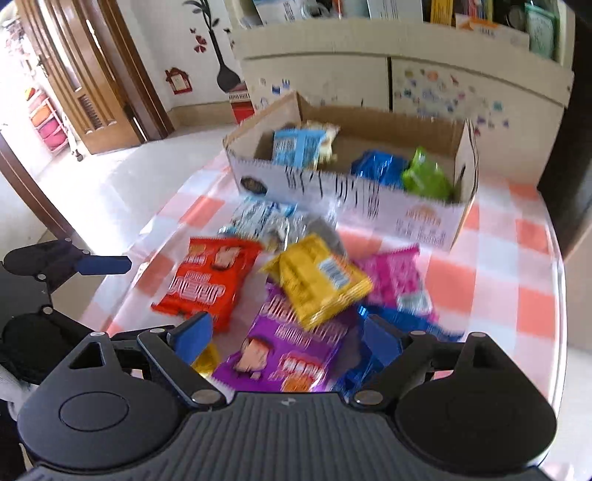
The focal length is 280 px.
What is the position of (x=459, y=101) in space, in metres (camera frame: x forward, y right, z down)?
(0.281, 0.233, -0.208)

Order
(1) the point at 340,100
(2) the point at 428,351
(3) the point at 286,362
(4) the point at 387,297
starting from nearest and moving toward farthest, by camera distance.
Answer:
(2) the point at 428,351 < (3) the point at 286,362 < (4) the point at 387,297 < (1) the point at 340,100

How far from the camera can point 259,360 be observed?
0.201 metres

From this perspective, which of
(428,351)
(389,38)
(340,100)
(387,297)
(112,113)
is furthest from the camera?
(112,113)

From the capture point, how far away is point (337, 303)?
207mm

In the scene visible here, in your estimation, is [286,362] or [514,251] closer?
[286,362]

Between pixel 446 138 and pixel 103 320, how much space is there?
540 millimetres

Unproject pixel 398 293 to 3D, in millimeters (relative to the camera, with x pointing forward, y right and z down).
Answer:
(227, 96, 35)

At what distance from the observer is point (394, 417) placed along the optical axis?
0.049m

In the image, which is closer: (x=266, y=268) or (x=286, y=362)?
(x=286, y=362)

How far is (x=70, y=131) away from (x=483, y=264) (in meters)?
2.446

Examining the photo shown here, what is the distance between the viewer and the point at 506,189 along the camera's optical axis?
30.2 centimetres

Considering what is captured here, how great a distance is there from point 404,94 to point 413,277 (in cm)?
26.8

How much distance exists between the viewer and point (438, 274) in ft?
0.809

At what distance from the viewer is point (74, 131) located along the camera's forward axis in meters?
1.452

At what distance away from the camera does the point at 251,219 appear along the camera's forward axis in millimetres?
317

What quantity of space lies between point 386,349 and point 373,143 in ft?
1.239

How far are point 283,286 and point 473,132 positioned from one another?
0.304 meters

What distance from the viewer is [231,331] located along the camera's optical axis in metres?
0.256

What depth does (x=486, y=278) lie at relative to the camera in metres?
0.230

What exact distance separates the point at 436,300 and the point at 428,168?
0.487 feet

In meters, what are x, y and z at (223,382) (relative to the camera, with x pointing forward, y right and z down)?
(0.208, -0.055, 0.107)

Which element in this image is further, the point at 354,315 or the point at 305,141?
the point at 305,141
